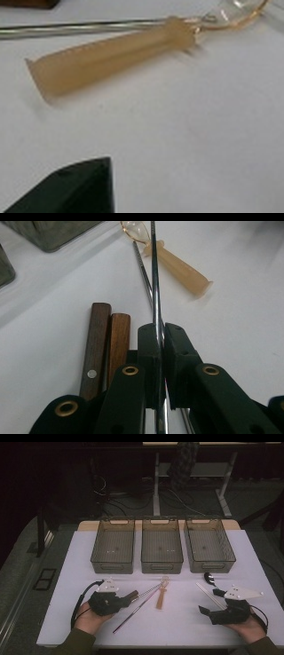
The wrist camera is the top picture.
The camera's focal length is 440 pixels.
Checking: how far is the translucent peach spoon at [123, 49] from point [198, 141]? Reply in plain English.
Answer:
It comes to 6.6 centimeters.
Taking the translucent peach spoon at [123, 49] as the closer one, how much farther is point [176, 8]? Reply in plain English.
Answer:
3.7 centimeters farther.
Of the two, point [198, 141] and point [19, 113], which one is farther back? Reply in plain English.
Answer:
Point [19, 113] is the more distant one.
